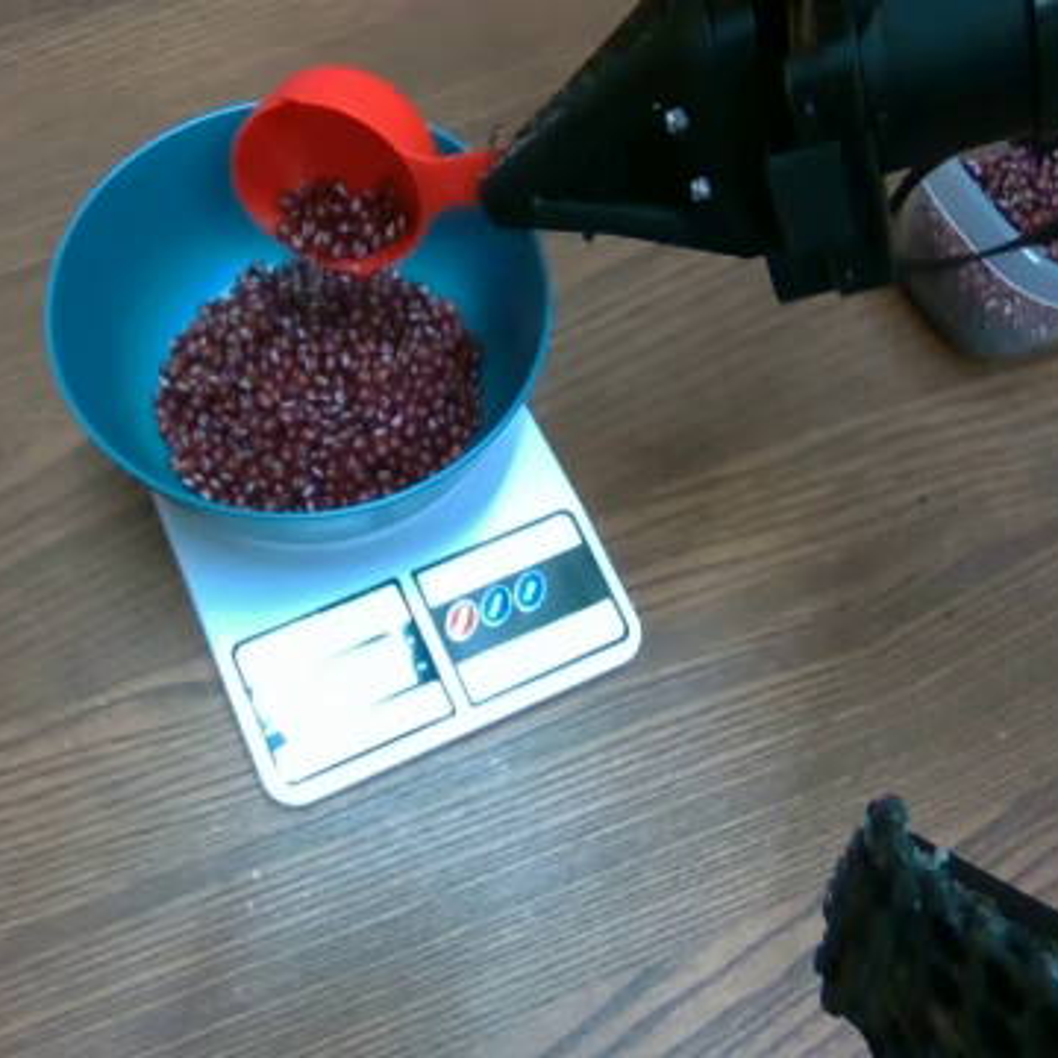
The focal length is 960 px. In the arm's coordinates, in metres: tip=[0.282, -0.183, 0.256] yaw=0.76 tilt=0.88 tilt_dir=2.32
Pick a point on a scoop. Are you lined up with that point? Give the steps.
Scoop: pixel (339, 130)
Where the gripper would land, going straight down: (375, 935)
Offset right in the picture ~ -0.016 m
Offset up in the picture ~ 0.213 m
Picture right, in the arm's axes = (cos(yaw), sin(yaw)) = (cos(0.76), sin(0.76)) = (0.725, 0.689)
Picture up, in the arm's axes = (-sin(yaw), cos(yaw)) = (-0.689, 0.725)
Move = offset right * picture right + offset up * picture up = -0.016 * (0.725, 0.689) + 0.213 * (-0.689, 0.725) = (-0.158, 0.143) m
Target = tip + move = (0.282, -0.183) + (-0.158, 0.143) = (0.124, -0.040) m
Length of the move = sqrt((-0.158)**2 + 0.143**2) = 0.213 m
Lined up (within 0.02 m)? 0.213 >= 0.02, so no
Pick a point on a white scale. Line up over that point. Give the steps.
White scale: pixel (398, 633)
Where the gripper would land, going straight down: (375, 935)
Offset right in the picture ~ 0.006 m
Offset up in the picture ~ 0.103 m
Picture right, in the arm's axes = (cos(yaw), sin(yaw)) = (cos(0.76), sin(0.76)) = (0.725, 0.689)
Picture up, in the arm's axes = (-sin(yaw), cos(yaw)) = (-0.689, 0.725)
Move = offset right * picture right + offset up * picture up = 0.006 * (0.725, 0.689) + 0.103 * (-0.689, 0.725) = (-0.067, 0.079) m
Target = tip + move = (0.282, -0.183) + (-0.067, 0.079) = (0.215, -0.104) m
Length of the move = sqrt((-0.067)**2 + 0.079**2) = 0.104 m
Lined up already (within 0.02 m)? 0.104 >= 0.02, so no
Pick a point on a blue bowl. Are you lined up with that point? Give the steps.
Blue bowl: pixel (163, 245)
Where the gripper would land, going straight down: (375, 935)
Offset right in the picture ~ -0.086 m
Offset up in the picture ~ 0.238 m
Picture right, in the arm's axes = (cos(yaw), sin(yaw)) = (cos(0.76), sin(0.76)) = (0.725, 0.689)
Picture up, in the arm's axes = (-sin(yaw), cos(yaw)) = (-0.689, 0.725)
Move = offset right * picture right + offset up * picture up = -0.086 * (0.725, 0.689) + 0.238 * (-0.689, 0.725) = (-0.226, 0.113) m
Target = tip + move = (0.282, -0.183) + (-0.226, 0.113) = (0.056, -0.070) m
Length of the move = sqrt((-0.226)**2 + 0.113**2) = 0.253 m
Lined up (within 0.02 m)? 0.253 >= 0.02, so no
